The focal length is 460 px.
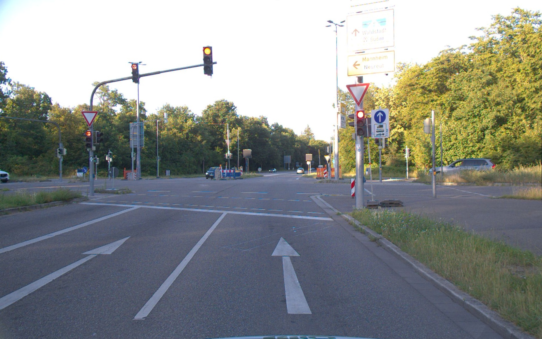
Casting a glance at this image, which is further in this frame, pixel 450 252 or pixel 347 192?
pixel 347 192

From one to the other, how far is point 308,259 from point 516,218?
6.78m

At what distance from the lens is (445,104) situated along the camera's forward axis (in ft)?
191

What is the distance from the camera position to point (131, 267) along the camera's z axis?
6734 millimetres

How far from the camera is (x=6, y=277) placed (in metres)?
6.10

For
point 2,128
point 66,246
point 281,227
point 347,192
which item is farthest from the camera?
point 2,128

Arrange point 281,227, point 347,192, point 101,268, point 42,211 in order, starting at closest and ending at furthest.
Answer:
point 101,268
point 281,227
point 42,211
point 347,192

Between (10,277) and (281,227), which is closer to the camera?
(10,277)

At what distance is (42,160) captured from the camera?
7426 centimetres

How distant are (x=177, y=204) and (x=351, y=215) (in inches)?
287

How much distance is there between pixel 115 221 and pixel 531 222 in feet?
33.8

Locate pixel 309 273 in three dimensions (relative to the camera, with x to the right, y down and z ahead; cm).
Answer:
(48, 145, 648)

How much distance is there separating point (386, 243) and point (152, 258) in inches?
172

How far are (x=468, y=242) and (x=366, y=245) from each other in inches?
78.2

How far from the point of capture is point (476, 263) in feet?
20.2

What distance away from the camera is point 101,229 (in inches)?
422

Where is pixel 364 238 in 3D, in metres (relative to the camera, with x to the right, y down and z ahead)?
(1.87, 1.44, 9.63)

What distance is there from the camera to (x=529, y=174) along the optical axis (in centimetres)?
2591

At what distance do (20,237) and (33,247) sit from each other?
1509 mm

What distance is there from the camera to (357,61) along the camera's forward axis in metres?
14.9

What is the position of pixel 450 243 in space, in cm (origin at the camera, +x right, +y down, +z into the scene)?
(284, 119, 741)

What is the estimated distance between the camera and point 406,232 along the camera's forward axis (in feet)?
29.1

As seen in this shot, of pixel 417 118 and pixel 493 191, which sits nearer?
pixel 493 191
